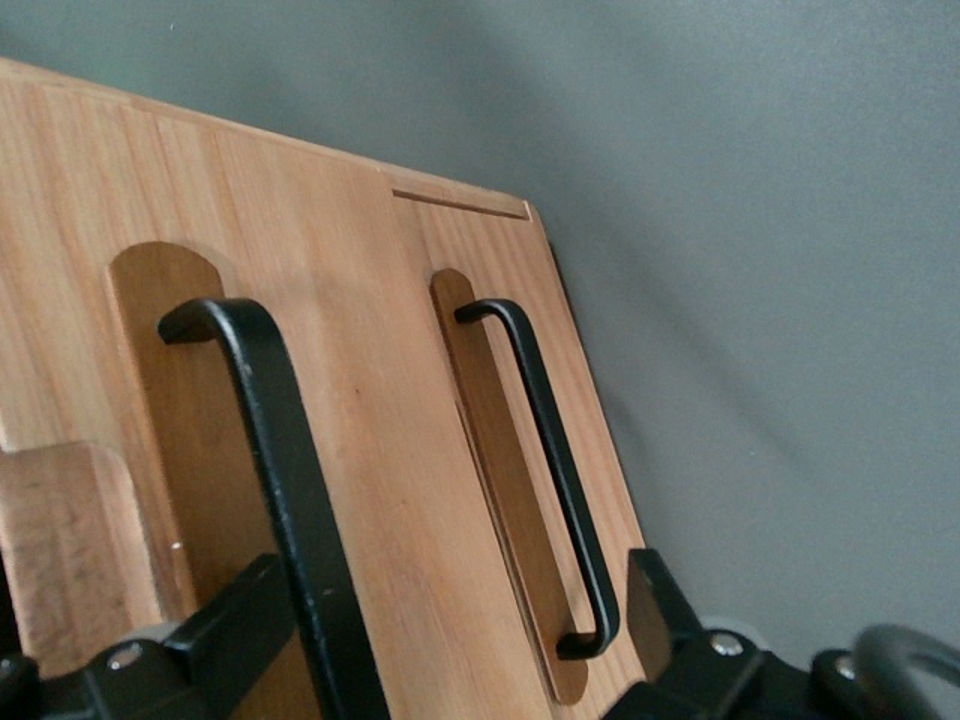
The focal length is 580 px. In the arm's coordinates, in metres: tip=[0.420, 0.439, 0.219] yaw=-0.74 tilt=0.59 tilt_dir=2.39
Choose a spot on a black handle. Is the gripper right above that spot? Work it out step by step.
Black handle: pixel (578, 645)
Going straight down, the gripper lands at: (451, 559)
Offset right in the picture ≈ -0.004 m
Offset up in the picture ≈ -0.074 m
Picture right, in the arm's axes = (cos(yaw), sin(yaw)) = (cos(-0.74), sin(-0.74)) = (0.738, -0.674)
Picture up, in the arm's axes = (-sin(yaw), cos(yaw)) = (0.674, 0.738)
Move = offset right × picture right + offset up × picture up = -0.004 × (0.738, -0.674) + (-0.074) × (0.674, 0.738) = (-0.053, -0.052) m
New position = tip + move = (0.420, 0.439) + (-0.053, -0.052) = (0.367, 0.387) m
Length of the move = √((-0.053)² + (-0.052)²) = 0.074 m
Lined up (within 0.02 m)? 0.074 ≥ 0.02, so no
